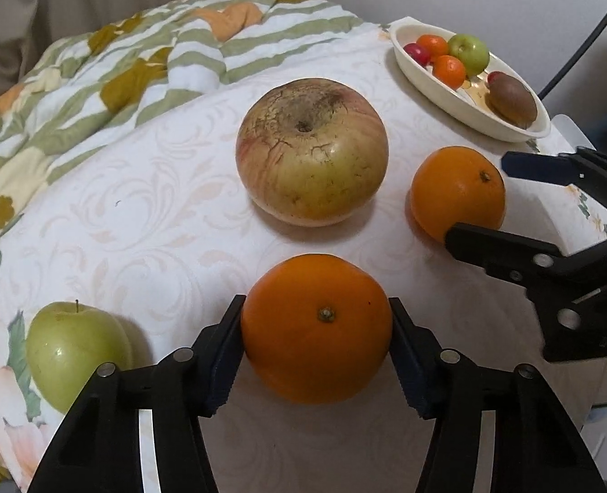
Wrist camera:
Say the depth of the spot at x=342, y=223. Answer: The spot at x=342, y=223 has a depth from the camera of 15.0cm.
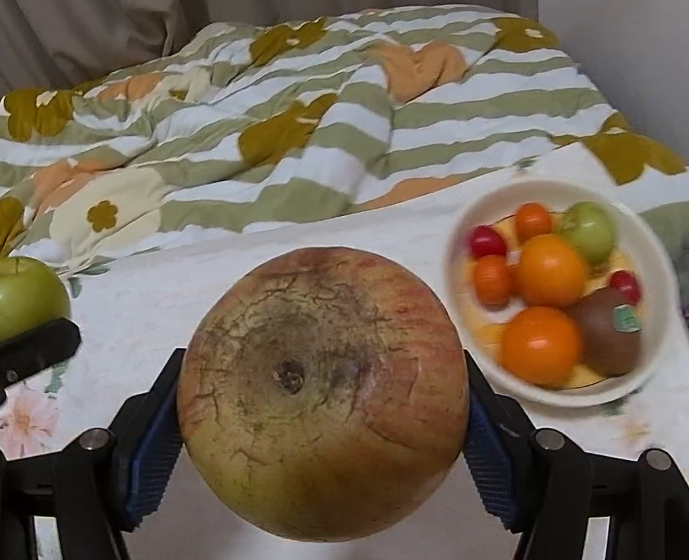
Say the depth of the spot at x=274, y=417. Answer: The spot at x=274, y=417 has a depth from the camera of 7.6cm.
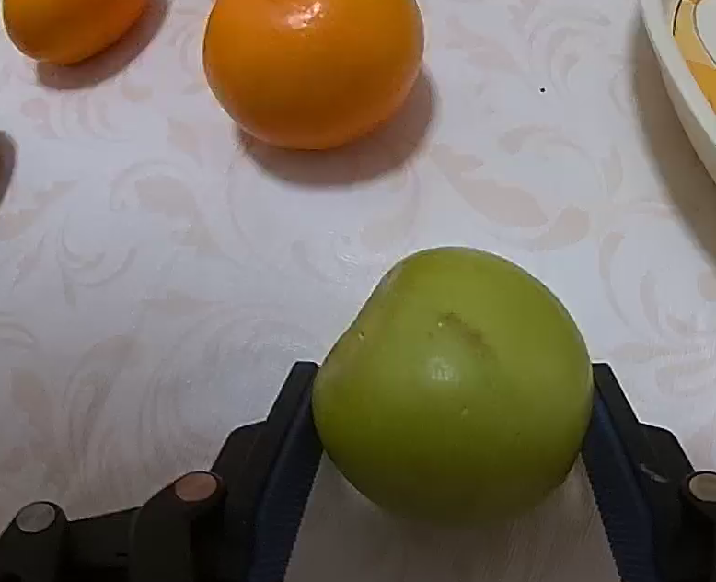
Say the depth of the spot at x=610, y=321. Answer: The spot at x=610, y=321 has a depth from the camera of 13.0cm.
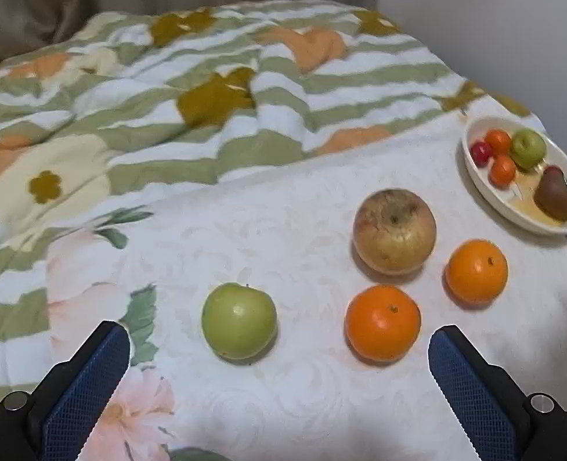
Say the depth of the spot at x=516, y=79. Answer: The spot at x=516, y=79 has a depth from the camera of 82.5cm.
